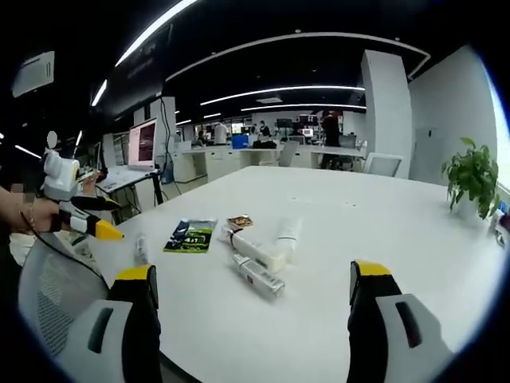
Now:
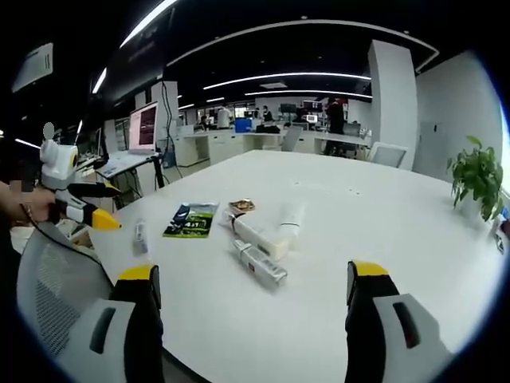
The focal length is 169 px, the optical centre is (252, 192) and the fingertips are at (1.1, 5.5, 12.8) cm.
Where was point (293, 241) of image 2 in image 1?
[290, 254]
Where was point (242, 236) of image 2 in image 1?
[241, 251]
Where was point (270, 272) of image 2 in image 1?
[268, 284]
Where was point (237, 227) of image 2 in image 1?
[236, 242]
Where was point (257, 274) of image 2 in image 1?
[256, 286]
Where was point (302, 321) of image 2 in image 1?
[300, 329]
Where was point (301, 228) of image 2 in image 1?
[298, 242]
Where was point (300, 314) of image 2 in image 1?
[298, 323]
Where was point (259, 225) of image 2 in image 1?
[257, 239]
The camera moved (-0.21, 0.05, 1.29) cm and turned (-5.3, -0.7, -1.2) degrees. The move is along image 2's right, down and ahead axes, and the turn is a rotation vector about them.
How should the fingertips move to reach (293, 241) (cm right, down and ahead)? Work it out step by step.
Same point in image 1: (290, 254)
Lens distortion: small
Corrected for the turn = (290, 254) rotated by (5.3, 0.7, 1.2) degrees = (290, 238)
Parallax in x = 290 − 293 = -3 px, too small to triangulate
Estimated depth ≈ 30.1 cm
Right of the camera ≈ 7.7 cm
Down from the camera ≈ 9.2 cm
From the fingertips = (right, down, depth) − fingertips = (7.7, 9.2, 30.1) − (1.1, 5.5, 12.8) = (6.6, 3.7, 17.3) cm
Between the fingers? no
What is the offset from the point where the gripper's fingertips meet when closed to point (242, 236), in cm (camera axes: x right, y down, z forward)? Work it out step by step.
Same point in image 1: (241, 251)
Lens distortion: small
Corrected for the turn = (241, 251) rotated by (5.3, 0.7, 1.2) degrees = (242, 234)
Parallax in y = 234 − 236 = -2 px, too small to triangulate
Estimated depth ≈ 33.0 cm
Right of the camera ≈ -2.0 cm
Down from the camera ≈ 8.9 cm
From the fingertips = (right, down, depth) − fingertips = (-2.0, 8.9, 33.0) − (1.1, 5.5, 12.8) = (-3.1, 3.4, 20.2) cm
Between the fingers? no
